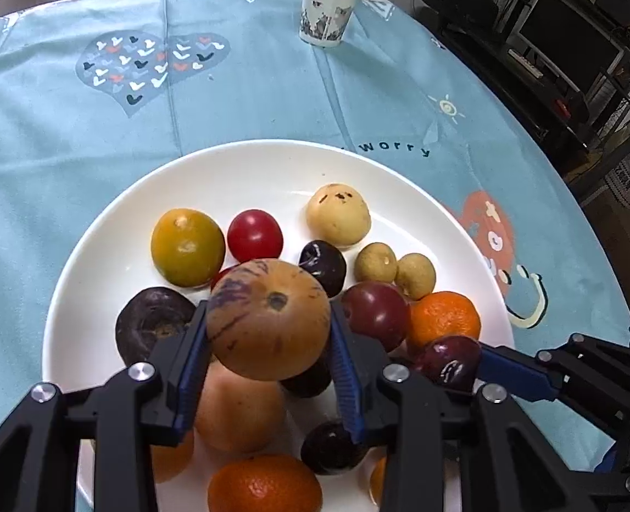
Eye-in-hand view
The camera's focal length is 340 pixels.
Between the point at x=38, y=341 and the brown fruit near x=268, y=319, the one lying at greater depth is the point at x=38, y=341.
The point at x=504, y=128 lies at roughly 343 millimeters from the camera.
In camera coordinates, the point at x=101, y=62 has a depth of 250 millimeters.
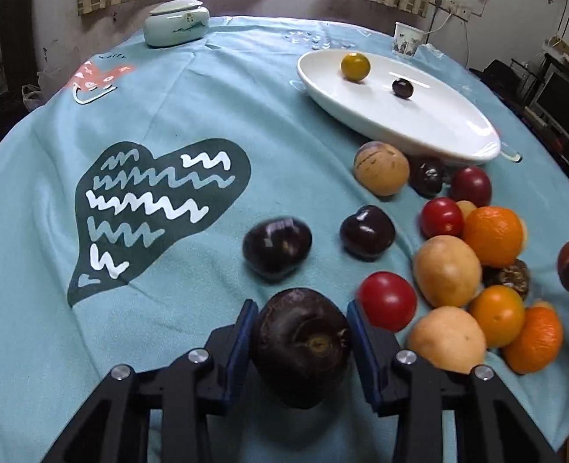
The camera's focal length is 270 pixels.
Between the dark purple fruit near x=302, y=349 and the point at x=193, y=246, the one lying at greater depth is the point at x=193, y=246.
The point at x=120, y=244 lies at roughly 145 millimeters from the camera.
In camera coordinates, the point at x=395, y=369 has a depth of 71 millimeters.
